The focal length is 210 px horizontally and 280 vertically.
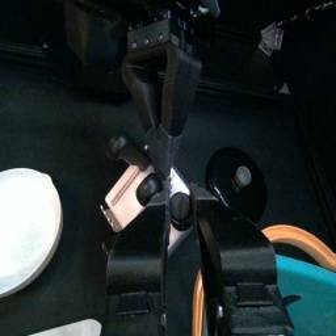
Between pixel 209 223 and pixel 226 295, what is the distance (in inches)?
0.93

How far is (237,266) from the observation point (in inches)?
2.83

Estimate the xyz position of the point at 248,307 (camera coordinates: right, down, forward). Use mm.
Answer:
(27, 35, 68)

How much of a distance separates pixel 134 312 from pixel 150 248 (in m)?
0.017

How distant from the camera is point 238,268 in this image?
0.072 metres

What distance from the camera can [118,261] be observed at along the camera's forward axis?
7.4 cm

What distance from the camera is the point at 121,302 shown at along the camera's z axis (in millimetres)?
72

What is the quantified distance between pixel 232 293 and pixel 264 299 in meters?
0.010

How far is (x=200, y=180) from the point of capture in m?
0.415

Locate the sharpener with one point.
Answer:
[178, 206]

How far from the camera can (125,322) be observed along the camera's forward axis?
6.8 cm

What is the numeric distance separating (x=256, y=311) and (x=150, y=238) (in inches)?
1.67

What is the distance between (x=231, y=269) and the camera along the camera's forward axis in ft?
0.236

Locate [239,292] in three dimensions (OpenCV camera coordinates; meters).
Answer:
(0.025, 0.032, 0.072)

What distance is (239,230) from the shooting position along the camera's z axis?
0.083 m
